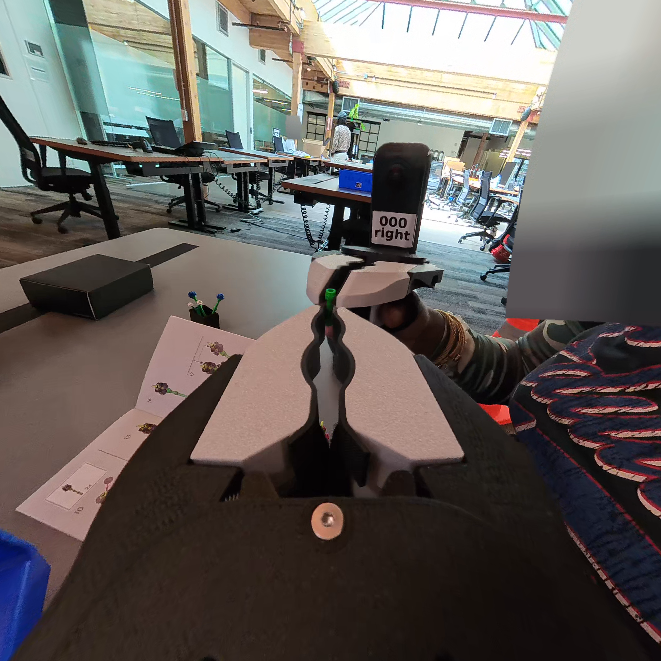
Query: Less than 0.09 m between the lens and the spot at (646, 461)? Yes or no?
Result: No.
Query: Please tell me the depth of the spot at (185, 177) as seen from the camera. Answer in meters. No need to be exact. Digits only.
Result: 2.8
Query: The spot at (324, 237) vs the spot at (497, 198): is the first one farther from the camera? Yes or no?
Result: No.
